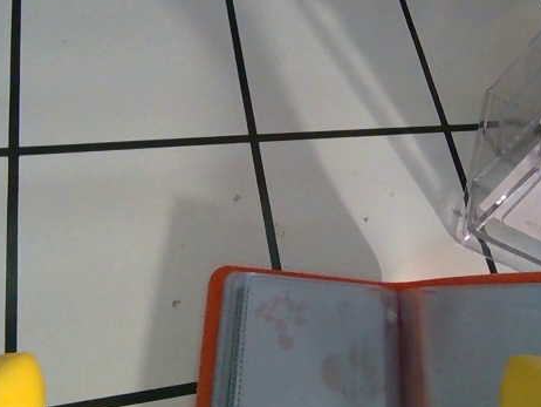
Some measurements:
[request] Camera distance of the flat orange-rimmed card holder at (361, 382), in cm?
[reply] It's about 16.9cm away.
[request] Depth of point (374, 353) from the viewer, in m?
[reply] I'd estimate 0.174m.
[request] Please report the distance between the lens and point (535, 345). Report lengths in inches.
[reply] About 6.1in from the camera.
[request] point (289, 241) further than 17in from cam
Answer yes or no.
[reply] no
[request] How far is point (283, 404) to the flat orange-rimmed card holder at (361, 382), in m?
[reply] About 0.030m, straight-line.
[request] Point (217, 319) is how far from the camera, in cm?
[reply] Roughly 17.5cm from the viewpoint.
